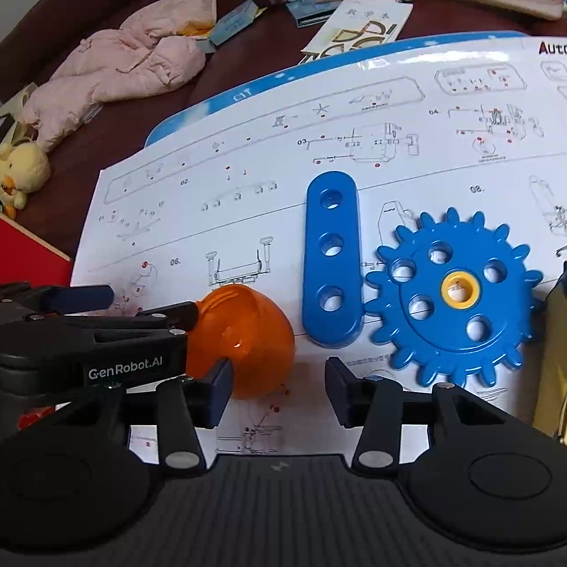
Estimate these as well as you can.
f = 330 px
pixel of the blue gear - <458, 292>
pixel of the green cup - Green cup not found
